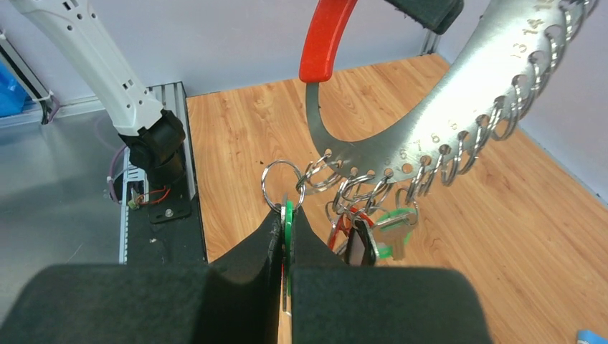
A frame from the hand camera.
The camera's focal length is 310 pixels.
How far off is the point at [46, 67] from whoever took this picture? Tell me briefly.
The estimated depth of the point at [46, 67] from the camera is 66.4 centimeters.
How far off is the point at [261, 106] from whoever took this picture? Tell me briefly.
The estimated depth of the point at [261, 106] from the camera is 73.1 centimeters.
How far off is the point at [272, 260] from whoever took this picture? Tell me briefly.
The estimated depth of the point at [272, 260] from the camera is 8.4 centimeters.
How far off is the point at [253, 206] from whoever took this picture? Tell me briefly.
The estimated depth of the point at [253, 206] from the camera is 55.5 centimeters.
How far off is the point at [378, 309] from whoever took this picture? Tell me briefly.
The estimated depth of the point at [378, 309] from the camera is 3.0 centimeters.
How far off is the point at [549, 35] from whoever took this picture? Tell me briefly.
The estimated depth of the point at [549, 35] from the camera is 9.2 centimeters.
